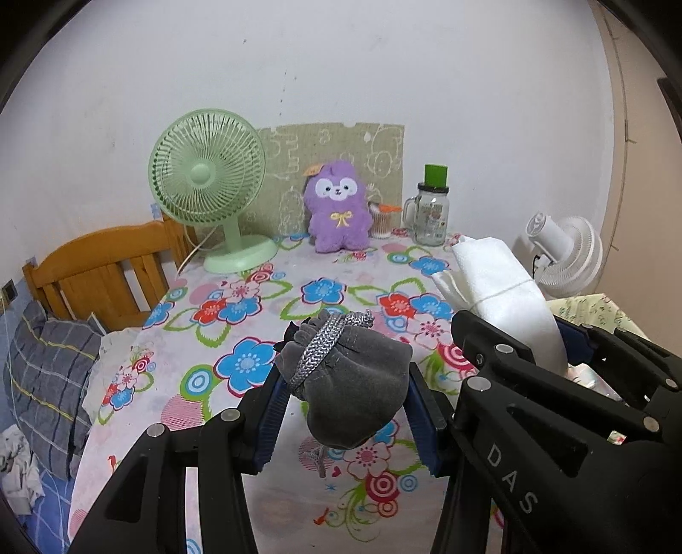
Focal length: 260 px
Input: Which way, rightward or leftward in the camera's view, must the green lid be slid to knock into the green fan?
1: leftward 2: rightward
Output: 1
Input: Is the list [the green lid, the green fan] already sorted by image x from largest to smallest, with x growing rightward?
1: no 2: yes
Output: 2
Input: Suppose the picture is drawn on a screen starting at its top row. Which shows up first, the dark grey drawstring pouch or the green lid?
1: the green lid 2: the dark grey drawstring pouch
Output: 1
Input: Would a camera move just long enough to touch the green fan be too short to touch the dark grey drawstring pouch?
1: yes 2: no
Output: 2
